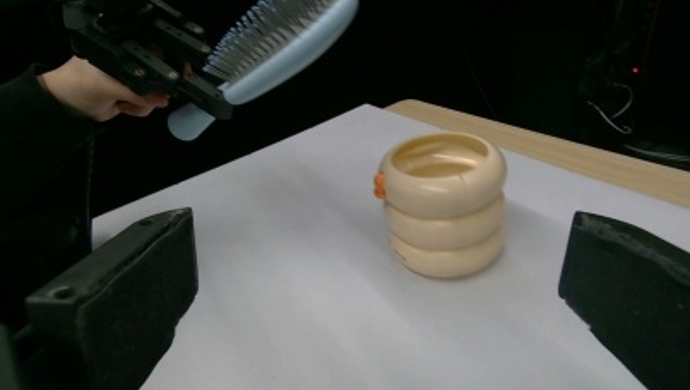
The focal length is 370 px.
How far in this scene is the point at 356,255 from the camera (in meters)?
0.37

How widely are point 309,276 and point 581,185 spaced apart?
0.972 ft

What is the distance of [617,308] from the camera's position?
0.07 metres

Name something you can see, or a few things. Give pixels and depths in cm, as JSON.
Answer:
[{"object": "cream ribbed cup", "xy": [440, 206], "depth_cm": 27.6}, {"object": "light blue hairbrush", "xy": [273, 40], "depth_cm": 21.9}]

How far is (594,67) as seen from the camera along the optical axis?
4.375 ft

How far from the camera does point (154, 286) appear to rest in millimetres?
71

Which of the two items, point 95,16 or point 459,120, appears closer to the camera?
point 95,16

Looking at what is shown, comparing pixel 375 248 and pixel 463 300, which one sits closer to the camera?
pixel 463 300

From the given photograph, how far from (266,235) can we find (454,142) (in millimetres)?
230

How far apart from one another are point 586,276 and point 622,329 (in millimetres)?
12

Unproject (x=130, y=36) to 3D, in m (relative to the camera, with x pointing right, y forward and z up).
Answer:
(-0.165, 0.281, 0.122)

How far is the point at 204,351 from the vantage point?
12.16 inches

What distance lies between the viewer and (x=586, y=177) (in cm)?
40.1

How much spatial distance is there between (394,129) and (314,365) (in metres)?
0.40

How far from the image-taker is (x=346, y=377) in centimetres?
26.6

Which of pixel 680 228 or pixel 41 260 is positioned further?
pixel 41 260

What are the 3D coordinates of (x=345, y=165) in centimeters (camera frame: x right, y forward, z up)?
(0.0, 53.0, 4.3)

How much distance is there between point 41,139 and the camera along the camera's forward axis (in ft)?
1.06
